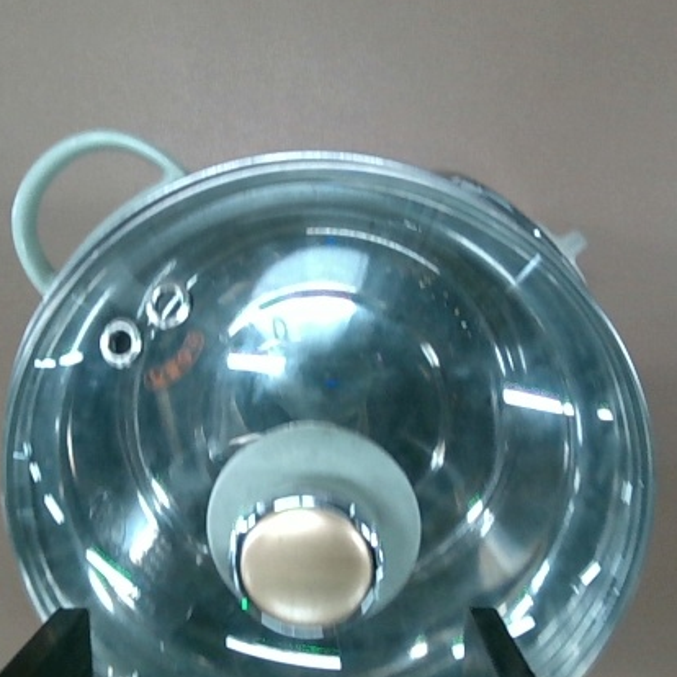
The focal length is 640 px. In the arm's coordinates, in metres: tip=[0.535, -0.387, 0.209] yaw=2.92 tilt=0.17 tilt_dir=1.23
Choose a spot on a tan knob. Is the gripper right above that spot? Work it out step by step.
Tan knob: at (308, 566)
Spot straight below the gripper: (284, 585)
Gap right in the image ≈ 0.007 m
Gap up in the image ≈ 0.006 m
Image right, in the arm's axes = (cos(yaw), sin(yaw)) = (cos(2.92), sin(2.92)) = (-0.976, 0.220)
Image up, in the arm's axes = (-sin(yaw), cos(yaw)) = (-0.220, -0.976)
Move = gap right · image right + gap up · image up = 0.007 · (-0.976, 0.220) + 0.006 · (-0.220, -0.976) = (-0.008, -0.004) m
Target = tip + move = (0.535, -0.387) + (-0.008, -0.004) = (0.527, -0.391) m
Length of the move = √((-0.008)² + (-0.004)²) = 0.009 m
Lined up (within 0.02 m)? 0.009 < 0.02, so yes
